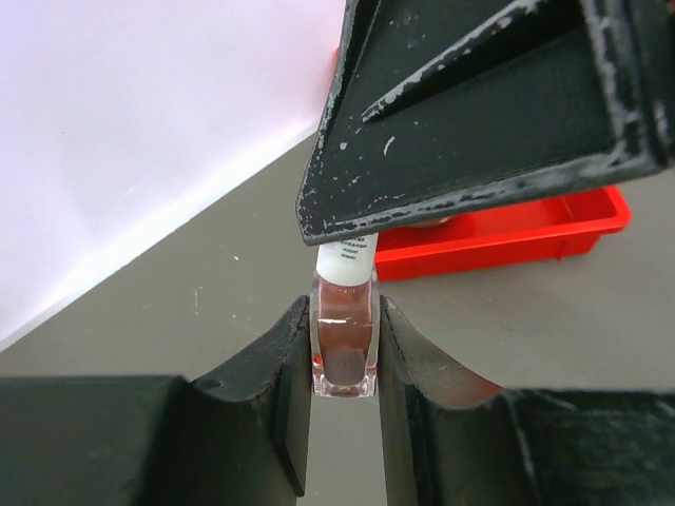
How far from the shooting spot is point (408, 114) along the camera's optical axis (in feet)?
0.266

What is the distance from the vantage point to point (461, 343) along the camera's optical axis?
460 mm

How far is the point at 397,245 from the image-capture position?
53.2 cm

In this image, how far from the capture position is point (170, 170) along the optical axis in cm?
61.1

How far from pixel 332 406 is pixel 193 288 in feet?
0.843

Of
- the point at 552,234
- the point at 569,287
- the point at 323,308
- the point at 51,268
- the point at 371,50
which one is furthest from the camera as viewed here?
the point at 51,268

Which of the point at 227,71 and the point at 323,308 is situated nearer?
the point at 323,308

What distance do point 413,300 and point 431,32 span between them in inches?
17.38

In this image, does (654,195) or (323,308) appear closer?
(323,308)

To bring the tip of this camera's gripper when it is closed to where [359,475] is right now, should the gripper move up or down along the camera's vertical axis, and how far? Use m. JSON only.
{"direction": "down", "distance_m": 0.202}

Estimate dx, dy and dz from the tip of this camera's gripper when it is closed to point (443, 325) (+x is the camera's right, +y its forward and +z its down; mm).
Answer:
(115, 326, 64)

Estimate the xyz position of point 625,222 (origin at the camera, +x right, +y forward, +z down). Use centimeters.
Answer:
(29.2, 42.0, -3.2)

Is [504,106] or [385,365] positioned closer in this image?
[504,106]

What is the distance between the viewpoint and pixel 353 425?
0.433 m

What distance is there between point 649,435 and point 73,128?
0.609 m

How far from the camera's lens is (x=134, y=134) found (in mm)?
549

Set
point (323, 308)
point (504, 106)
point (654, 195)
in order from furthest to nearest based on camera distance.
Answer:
point (654, 195) > point (323, 308) > point (504, 106)

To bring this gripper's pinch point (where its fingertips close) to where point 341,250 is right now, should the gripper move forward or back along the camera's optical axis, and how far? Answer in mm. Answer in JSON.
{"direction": "back", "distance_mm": 32}

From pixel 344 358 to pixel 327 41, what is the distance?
660 mm

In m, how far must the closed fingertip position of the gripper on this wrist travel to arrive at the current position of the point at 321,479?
0.334

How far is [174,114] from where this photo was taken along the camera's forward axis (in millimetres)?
570

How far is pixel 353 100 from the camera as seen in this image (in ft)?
0.304

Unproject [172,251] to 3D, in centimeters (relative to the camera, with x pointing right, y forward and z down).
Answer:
(-25.3, 61.0, -0.3)

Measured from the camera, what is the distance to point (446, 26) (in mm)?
71

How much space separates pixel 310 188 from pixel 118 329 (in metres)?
0.543

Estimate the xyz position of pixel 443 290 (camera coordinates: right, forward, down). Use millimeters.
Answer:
(122, 499, 44)

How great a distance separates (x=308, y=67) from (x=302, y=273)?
351mm
